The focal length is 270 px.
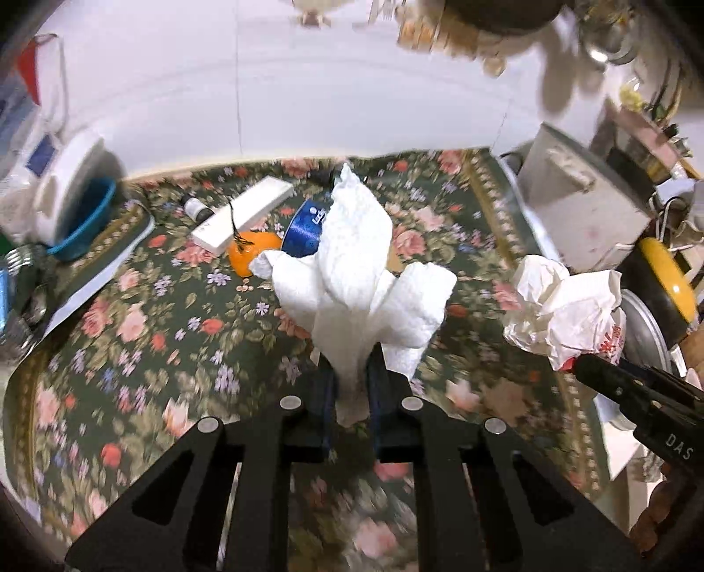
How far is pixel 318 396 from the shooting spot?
0.079 m

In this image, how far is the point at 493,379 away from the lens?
0.780 feet

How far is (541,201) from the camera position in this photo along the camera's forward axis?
0.306 meters

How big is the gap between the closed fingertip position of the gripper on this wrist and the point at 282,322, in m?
0.138

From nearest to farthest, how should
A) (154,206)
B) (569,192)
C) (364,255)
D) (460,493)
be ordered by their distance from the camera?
(460,493), (364,255), (569,192), (154,206)

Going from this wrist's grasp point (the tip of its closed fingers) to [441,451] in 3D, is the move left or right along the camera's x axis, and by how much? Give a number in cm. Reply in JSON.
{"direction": "right", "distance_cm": 2.2}

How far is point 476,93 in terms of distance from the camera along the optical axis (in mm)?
318

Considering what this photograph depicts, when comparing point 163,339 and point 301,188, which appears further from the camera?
point 301,188

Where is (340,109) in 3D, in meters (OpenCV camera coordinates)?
(-0.016, -0.251, 0.331)

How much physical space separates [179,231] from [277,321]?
20.2 centimetres

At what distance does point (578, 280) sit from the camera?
0.134m

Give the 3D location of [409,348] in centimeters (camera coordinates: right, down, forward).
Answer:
(2.4, 2.7, 10.9)

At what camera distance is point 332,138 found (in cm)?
36.7

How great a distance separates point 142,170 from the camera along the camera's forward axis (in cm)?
32.3

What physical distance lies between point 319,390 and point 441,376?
18.9 centimetres

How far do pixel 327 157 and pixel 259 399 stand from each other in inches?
13.50

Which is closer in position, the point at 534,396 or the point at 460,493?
the point at 460,493

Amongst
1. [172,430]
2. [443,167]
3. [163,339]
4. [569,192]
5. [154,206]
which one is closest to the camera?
[172,430]

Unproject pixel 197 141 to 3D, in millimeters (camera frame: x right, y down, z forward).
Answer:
(-236, -216, 320)

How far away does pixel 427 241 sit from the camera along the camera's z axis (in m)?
0.351

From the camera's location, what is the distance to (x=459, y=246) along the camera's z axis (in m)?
0.357

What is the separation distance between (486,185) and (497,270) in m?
0.133

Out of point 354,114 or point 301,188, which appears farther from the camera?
point 301,188

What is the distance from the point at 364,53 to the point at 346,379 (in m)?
0.384

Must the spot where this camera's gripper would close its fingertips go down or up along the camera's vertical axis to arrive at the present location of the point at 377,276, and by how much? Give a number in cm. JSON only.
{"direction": "up", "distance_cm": 3.8}

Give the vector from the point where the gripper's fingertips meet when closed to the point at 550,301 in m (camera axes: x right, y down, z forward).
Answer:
(0.125, -0.023, 0.007)

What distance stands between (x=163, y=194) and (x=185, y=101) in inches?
6.15
